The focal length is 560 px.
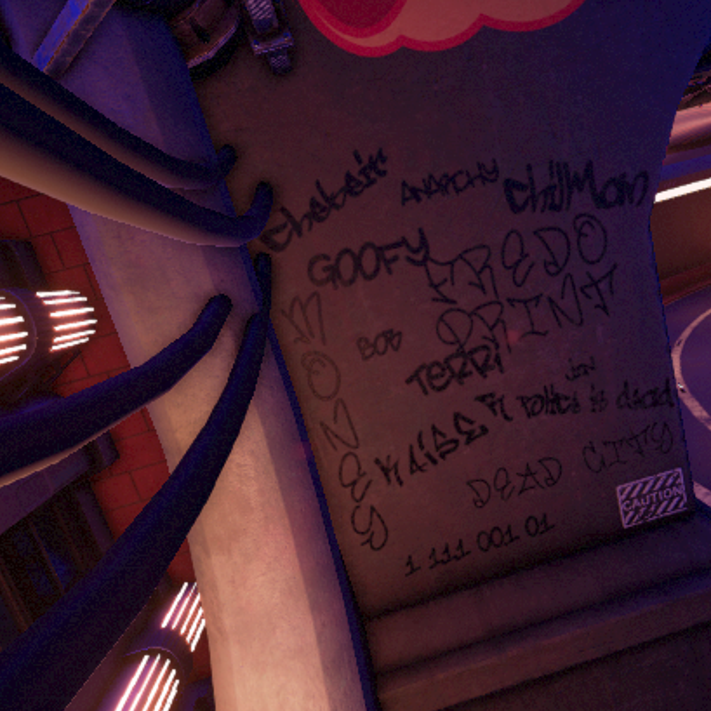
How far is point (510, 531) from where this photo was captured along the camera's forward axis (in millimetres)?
6736

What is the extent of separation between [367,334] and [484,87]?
9.63 feet

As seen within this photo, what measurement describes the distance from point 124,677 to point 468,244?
667 cm

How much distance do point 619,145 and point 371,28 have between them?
296 centimetres

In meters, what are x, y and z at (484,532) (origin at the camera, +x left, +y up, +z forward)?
(-1.64, -2.24, 6.74)

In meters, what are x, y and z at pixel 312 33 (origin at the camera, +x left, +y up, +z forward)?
(0.39, 3.25, 5.96)

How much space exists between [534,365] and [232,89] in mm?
4415

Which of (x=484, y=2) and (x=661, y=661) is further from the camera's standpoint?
(x=661, y=661)

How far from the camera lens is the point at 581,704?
6.62 meters

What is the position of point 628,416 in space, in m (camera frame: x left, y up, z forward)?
(-3.41, -0.76, 6.52)

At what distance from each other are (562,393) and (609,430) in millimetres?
796

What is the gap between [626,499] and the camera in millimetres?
6680

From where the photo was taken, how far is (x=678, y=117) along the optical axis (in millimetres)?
27358

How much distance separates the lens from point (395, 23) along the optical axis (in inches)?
234

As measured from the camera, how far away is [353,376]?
646 centimetres

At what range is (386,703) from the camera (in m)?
6.28

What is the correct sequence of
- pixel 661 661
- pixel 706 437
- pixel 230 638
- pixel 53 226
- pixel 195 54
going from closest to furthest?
pixel 230 638, pixel 195 54, pixel 661 661, pixel 53 226, pixel 706 437

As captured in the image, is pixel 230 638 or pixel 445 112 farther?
pixel 445 112

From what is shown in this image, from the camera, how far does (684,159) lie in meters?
42.9

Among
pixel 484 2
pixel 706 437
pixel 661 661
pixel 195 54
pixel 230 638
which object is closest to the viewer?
pixel 230 638

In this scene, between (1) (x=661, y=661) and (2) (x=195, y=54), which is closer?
(2) (x=195, y=54)

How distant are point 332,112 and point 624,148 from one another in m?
3.26

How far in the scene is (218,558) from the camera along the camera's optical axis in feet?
15.4
